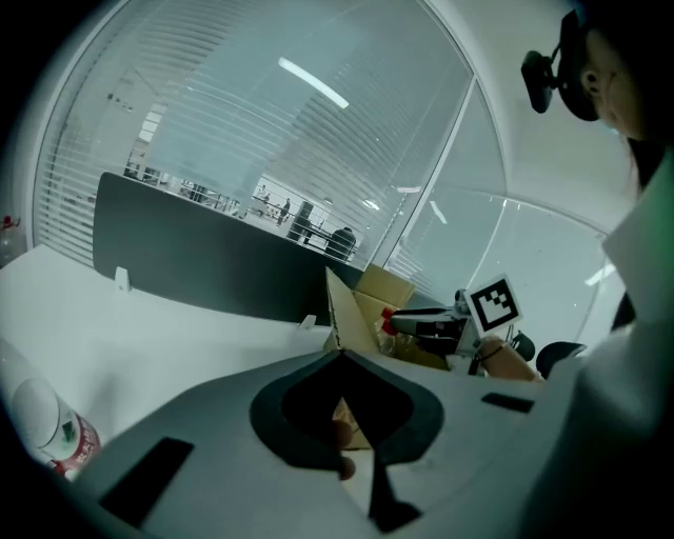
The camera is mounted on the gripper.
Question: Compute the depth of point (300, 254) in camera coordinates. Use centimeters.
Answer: 40.7 cm, roughly.

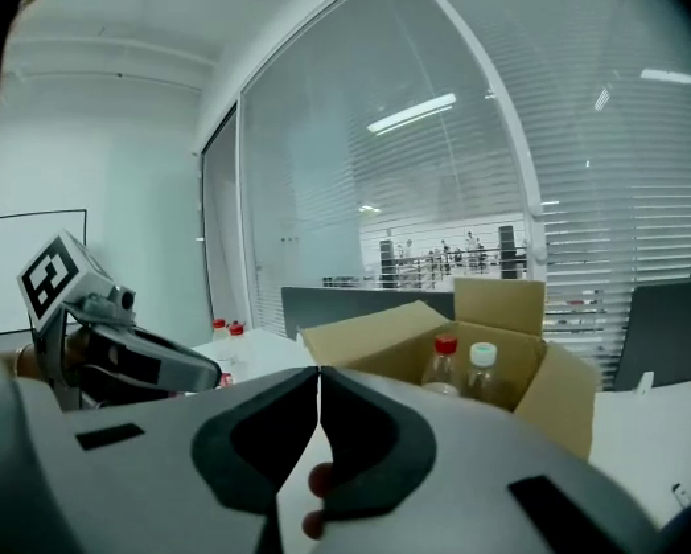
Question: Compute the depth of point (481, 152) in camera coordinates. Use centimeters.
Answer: 41.6 cm, roughly.

